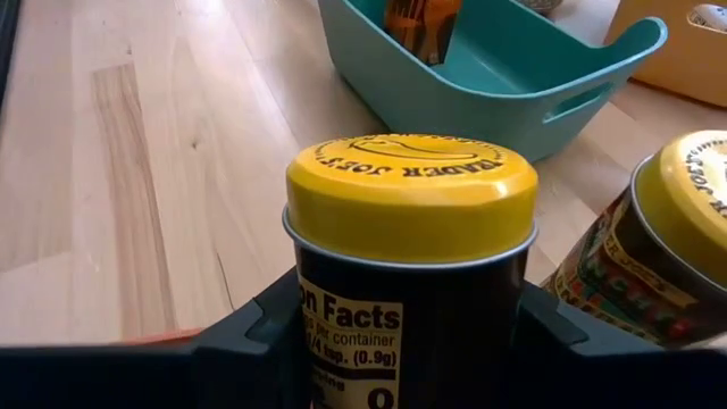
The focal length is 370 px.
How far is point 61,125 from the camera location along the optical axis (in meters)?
0.267

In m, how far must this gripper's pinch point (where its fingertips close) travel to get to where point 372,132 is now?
0.167

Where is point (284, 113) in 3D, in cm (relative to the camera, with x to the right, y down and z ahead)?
(-5.7, -6.8, 27.5)

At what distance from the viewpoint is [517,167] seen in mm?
65

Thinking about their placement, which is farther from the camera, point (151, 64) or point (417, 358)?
point (151, 64)

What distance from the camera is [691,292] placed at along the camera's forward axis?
0.305ft

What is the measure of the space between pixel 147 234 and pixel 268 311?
17.9 centimetres

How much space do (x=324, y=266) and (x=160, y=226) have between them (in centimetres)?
18.9

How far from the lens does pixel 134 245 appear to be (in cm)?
20.7

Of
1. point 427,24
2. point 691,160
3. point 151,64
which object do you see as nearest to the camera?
point 691,160

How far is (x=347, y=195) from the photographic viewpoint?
56 millimetres

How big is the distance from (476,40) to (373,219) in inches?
12.36

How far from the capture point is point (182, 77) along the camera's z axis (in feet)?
0.991

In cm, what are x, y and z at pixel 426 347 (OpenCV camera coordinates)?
(1.2, 2.5, 6.4)

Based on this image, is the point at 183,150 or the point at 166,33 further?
the point at 166,33

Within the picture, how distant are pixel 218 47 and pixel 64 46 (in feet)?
0.463

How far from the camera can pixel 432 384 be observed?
6.7 cm

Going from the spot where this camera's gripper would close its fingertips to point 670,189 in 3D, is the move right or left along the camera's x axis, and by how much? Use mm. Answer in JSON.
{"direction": "right", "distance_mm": 67}

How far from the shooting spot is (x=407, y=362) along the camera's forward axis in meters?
0.065

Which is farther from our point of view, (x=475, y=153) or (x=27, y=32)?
(x=27, y=32)

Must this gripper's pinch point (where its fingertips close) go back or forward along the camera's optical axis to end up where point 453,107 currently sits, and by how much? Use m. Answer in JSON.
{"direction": "forward", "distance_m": 0.062}

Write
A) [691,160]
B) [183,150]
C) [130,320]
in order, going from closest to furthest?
[691,160]
[130,320]
[183,150]

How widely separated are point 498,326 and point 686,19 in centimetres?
30.8

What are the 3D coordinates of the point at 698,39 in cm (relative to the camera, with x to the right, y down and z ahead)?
(23.6, -11.5, 25.5)

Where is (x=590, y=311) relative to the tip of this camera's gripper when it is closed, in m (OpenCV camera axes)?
(0.068, 0.018, 0.015)

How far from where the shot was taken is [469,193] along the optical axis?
0.184 feet

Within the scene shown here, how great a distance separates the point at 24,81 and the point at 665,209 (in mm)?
421
